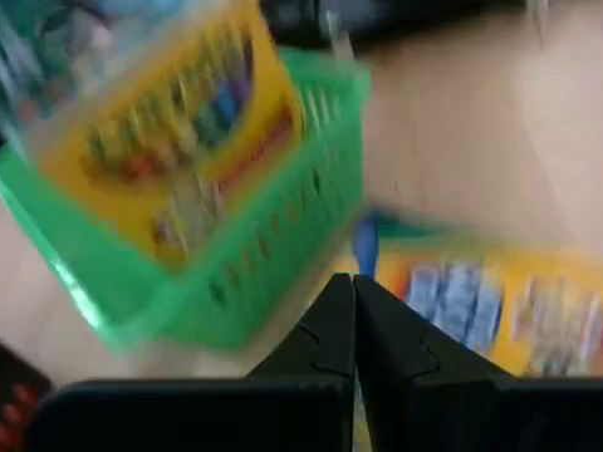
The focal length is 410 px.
Of the spot at pixel (474, 237) and the spot at pixel (206, 281), the one with the larger depth is the spot at pixel (474, 237).
Comparing the spot at pixel (107, 101) with the spot at pixel (524, 165), the object at greater depth is the spot at pixel (524, 165).
The distance from the camera to the spot at pixel (217, 127) comes out to 12.1 centimetres.
The actual distance between the spot at pixel (107, 101) and the spot at pixel (206, 281) is close to 5.6 centimetres.
Taking depth into account, the spot at pixel (217, 127) and the spot at pixel (524, 165) are 11.9 centimetres apart.
The photo places the spot at pixel (179, 260) at a depth of 13.0 centimetres.
The depth of the spot at pixel (202, 48) is 11.0 centimetres.
